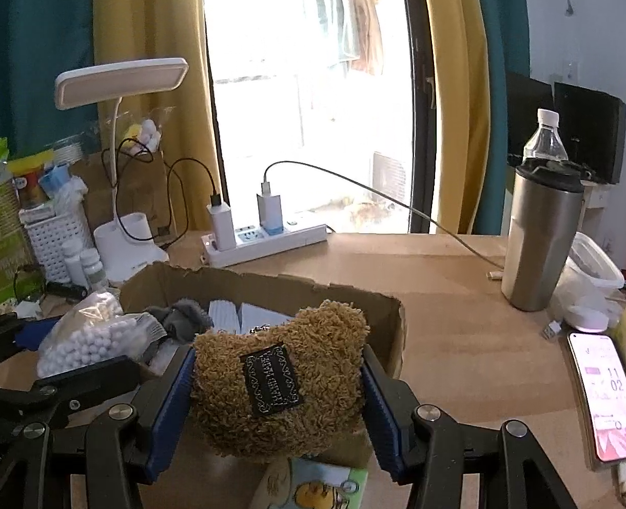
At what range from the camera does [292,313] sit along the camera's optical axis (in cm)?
28.1

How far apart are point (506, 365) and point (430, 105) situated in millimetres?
1088

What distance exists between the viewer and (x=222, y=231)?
1.367 ft

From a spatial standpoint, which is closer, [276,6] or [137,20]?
[137,20]

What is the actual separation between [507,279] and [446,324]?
10.6 cm

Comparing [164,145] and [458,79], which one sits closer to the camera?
[164,145]

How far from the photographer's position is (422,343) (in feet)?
0.958

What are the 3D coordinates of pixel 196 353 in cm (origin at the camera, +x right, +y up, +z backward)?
(-4.2, -3.6, -10.6)

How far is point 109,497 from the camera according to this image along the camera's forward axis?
3.9 centimetres

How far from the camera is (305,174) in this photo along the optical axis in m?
1.902

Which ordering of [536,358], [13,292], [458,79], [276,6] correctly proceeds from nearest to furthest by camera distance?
[536,358], [13,292], [458,79], [276,6]

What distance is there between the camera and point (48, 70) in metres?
0.407

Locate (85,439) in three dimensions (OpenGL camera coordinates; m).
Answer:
(-0.055, -0.046, -0.053)

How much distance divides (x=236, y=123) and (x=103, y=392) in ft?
6.180

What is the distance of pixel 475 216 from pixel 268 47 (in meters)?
1.361

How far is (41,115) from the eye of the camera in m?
0.440

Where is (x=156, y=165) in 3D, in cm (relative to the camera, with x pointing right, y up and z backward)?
(-24.9, 14.8, -45.5)

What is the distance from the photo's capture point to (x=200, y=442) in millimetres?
200

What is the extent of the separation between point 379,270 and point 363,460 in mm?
277

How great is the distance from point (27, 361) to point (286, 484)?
340mm

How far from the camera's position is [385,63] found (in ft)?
4.476

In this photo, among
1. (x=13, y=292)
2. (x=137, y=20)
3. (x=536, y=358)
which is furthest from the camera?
(x=137, y=20)

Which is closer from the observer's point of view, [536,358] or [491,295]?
[536,358]
